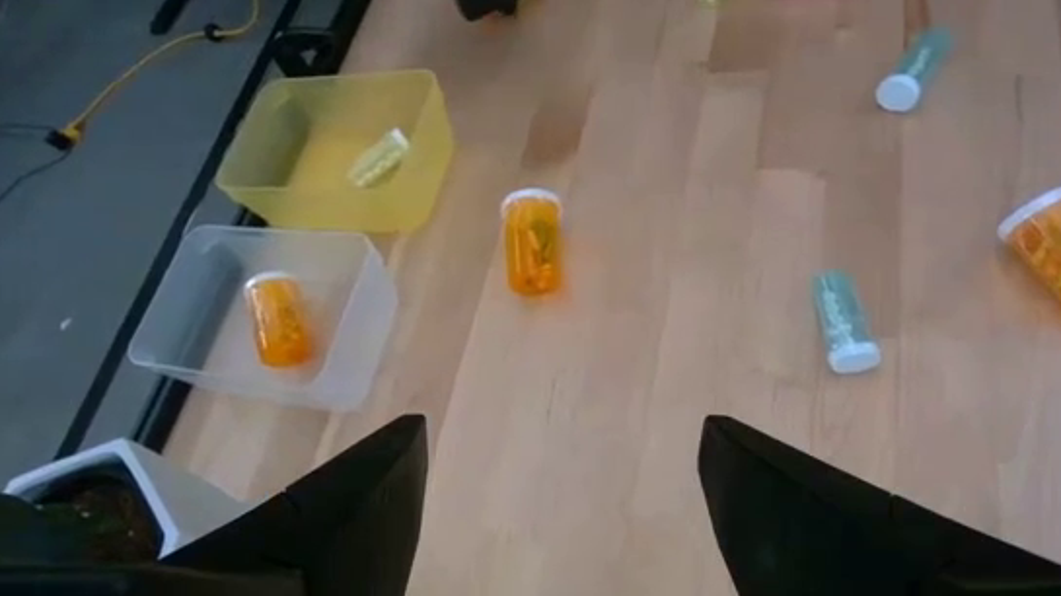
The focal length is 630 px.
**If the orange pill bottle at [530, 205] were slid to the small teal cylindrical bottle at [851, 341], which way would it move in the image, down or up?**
Down.

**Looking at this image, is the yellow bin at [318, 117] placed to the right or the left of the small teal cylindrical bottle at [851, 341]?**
Left.

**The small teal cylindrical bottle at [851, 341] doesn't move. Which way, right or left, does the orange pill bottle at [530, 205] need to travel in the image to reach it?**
Right.

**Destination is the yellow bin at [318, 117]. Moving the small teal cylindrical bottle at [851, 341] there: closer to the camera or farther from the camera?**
Farther.

